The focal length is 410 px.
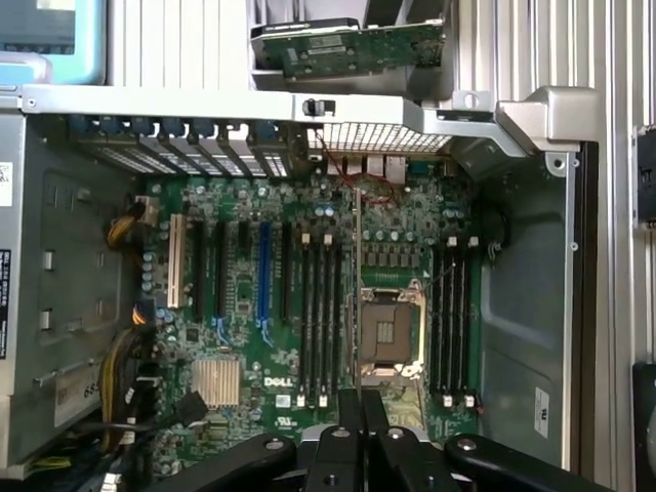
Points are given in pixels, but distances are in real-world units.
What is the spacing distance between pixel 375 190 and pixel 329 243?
0.232 feet

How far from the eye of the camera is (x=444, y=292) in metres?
0.39

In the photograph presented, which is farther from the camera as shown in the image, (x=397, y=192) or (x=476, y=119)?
(x=397, y=192)

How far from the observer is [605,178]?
412 millimetres

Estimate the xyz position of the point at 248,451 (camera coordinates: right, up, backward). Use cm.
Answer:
(-1.8, -4.5, -9.0)

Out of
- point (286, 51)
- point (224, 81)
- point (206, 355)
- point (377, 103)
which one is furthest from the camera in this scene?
point (224, 81)

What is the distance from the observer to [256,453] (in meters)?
0.09

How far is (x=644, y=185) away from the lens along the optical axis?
0.40 meters

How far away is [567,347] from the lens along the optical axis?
0.775 feet

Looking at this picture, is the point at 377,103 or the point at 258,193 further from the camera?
the point at 258,193

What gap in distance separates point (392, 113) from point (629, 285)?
13.63 inches

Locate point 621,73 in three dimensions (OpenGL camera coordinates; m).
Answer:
(0.307, 0.185, -0.416)

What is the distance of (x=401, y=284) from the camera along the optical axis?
38.7 centimetres

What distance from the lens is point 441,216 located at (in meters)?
0.39

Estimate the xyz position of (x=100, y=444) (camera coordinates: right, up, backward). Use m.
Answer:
(-0.174, -0.149, -0.307)

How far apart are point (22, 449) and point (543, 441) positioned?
0.34 meters

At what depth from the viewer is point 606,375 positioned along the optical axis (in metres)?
0.41

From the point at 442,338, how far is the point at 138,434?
0.28 m

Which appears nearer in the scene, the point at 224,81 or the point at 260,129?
the point at 260,129

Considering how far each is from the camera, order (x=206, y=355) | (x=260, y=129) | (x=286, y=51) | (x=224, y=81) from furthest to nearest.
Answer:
(x=224, y=81)
(x=206, y=355)
(x=286, y=51)
(x=260, y=129)

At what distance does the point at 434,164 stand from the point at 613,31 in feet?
0.82

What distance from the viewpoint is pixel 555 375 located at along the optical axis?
0.862 feet

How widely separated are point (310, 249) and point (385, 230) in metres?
0.07
